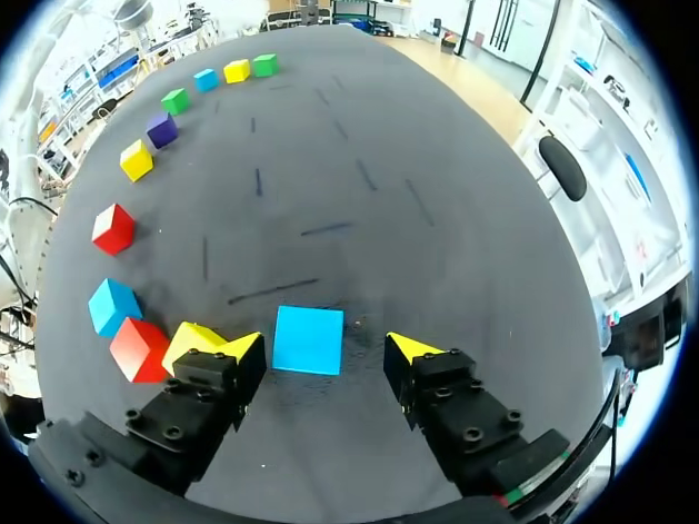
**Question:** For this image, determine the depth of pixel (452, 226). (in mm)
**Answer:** 165 mm or so.

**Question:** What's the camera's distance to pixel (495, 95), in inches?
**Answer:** 63.9 in from the camera.

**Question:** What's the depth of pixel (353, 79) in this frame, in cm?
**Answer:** I'd estimate 25.3 cm.

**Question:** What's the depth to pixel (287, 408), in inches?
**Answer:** It's about 4.3 in away.

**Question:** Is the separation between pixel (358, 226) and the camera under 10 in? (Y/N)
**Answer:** Y

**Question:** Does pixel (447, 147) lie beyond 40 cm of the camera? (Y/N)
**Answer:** N

